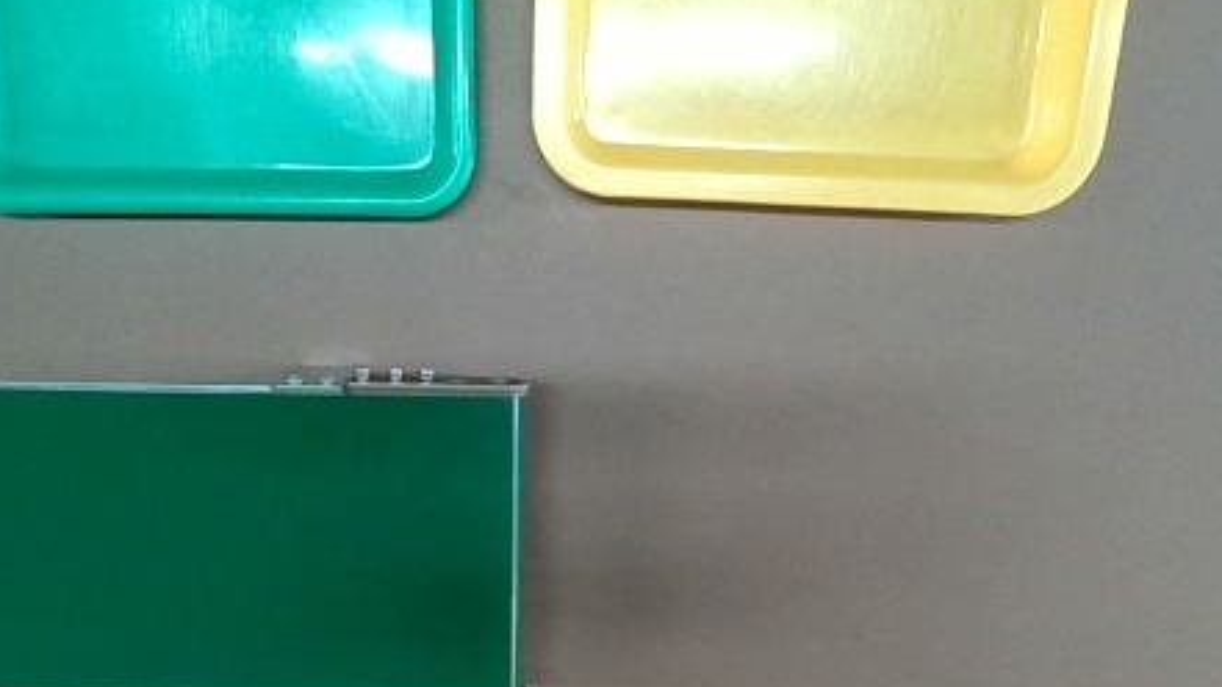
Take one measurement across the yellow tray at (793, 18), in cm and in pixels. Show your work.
Actual size ≈ 26.5 cm
Edge pixels: (536, 23), (1120, 23)
Size in the image = 1120 - 536 = 584 px
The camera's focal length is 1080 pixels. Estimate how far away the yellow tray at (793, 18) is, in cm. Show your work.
Depth = focal length · actual size / size in the image = 1080 · 26.5 / 584 = 49.0 cm
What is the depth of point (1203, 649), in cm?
59.2
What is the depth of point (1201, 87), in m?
0.513
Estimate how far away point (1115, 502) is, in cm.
56.9
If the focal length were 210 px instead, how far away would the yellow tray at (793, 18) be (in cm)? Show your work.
Depth = focal length · actual size / size in the image = 210 · 26.5 / 584 = 9.5 cm
